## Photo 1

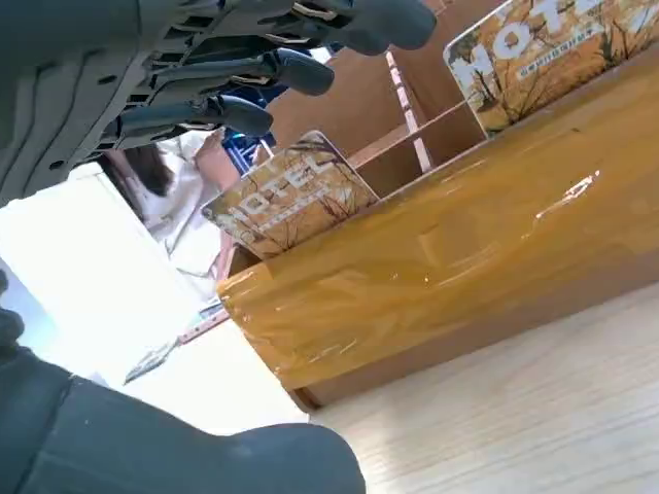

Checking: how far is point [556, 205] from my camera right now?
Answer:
Around 13.9 cm.
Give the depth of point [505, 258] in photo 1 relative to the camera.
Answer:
Around 14.9 cm.
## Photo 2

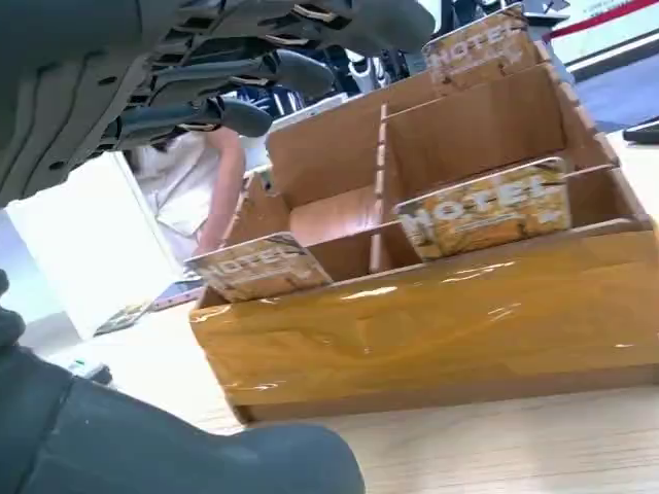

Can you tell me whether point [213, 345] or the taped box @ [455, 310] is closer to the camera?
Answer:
The taped box @ [455, 310].
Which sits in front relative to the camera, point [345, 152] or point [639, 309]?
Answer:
Point [639, 309].
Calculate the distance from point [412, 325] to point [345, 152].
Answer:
Around 16.0 cm.
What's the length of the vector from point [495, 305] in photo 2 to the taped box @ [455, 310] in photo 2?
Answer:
Around 1.5 cm.
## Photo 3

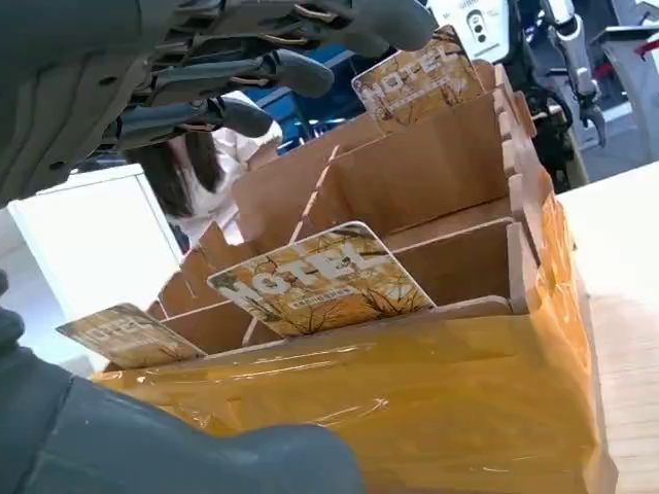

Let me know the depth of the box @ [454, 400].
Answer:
Around 11.9 cm.
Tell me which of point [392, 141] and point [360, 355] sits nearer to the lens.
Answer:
Point [360, 355].
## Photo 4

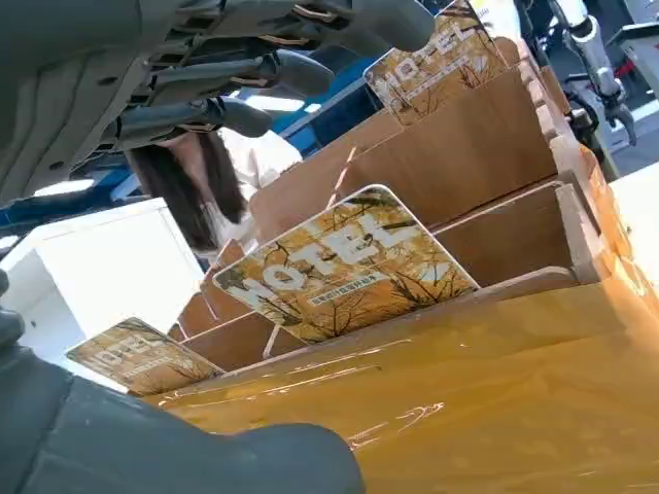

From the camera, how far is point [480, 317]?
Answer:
Around 9.5 cm.
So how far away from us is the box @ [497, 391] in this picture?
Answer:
Around 9.8 cm.
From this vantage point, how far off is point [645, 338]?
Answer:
Around 8.2 cm.
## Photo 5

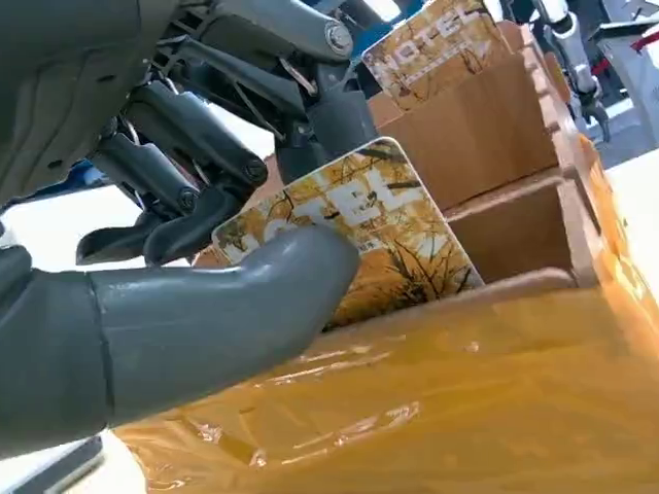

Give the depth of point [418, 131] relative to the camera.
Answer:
Around 21.4 cm.
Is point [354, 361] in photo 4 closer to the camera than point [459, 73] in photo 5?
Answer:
Yes.
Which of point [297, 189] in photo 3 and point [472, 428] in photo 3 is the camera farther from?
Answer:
Point [297, 189] in photo 3.
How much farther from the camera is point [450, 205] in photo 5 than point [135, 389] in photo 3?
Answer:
4.4 cm.
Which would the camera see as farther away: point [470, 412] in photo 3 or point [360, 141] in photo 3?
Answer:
Point [360, 141] in photo 3.
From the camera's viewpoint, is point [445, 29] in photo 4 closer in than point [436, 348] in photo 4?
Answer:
No.
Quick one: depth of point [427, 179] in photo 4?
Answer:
Around 21.1 cm.
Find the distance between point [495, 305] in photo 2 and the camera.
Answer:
Around 16.8 cm.
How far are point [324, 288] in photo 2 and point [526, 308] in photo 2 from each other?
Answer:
Around 7.7 cm.
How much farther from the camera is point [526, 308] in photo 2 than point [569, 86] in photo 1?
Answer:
3.6 cm.
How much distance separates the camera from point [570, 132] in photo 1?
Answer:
Around 13.1 cm.
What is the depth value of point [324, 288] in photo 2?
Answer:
Around 18.7 cm.
